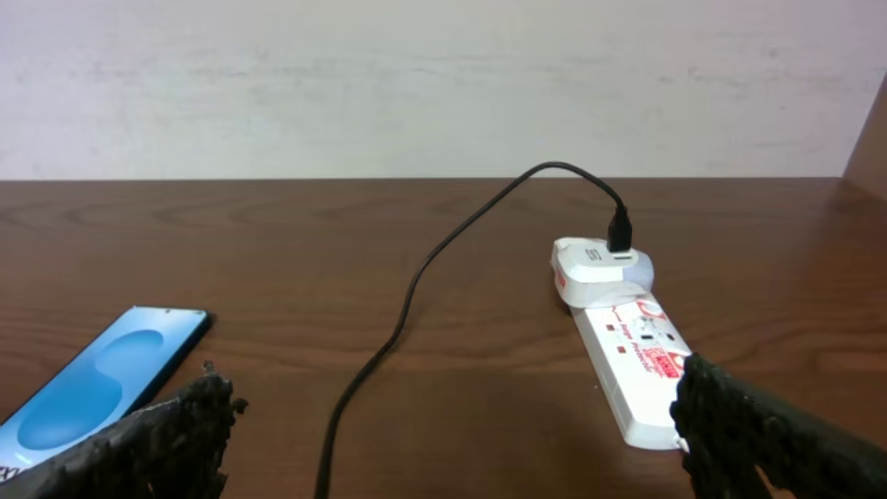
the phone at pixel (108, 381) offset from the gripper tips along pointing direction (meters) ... 0.162
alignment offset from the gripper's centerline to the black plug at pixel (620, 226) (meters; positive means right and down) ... [0.132, 0.052]
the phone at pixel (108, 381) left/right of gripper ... left
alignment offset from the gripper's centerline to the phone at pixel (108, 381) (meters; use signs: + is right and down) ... [-0.224, 0.136]
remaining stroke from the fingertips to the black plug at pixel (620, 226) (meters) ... 0.237
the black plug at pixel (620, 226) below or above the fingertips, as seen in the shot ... above
